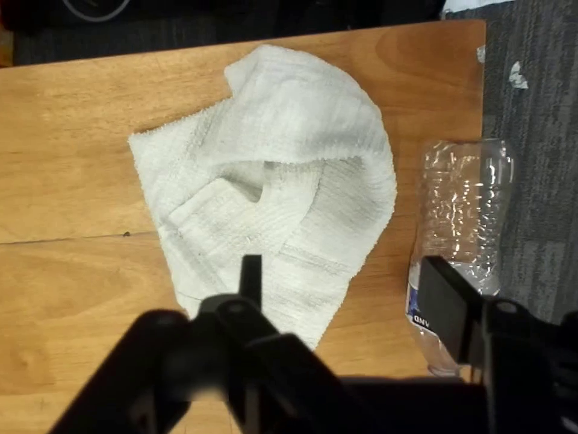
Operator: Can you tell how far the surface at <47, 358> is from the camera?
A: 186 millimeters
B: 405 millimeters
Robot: B
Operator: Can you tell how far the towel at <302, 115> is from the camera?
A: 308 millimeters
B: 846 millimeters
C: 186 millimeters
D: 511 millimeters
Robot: A
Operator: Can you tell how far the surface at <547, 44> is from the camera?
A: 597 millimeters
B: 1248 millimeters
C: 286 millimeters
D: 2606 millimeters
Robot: B
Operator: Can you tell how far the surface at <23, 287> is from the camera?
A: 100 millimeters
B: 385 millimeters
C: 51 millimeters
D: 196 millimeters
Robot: B
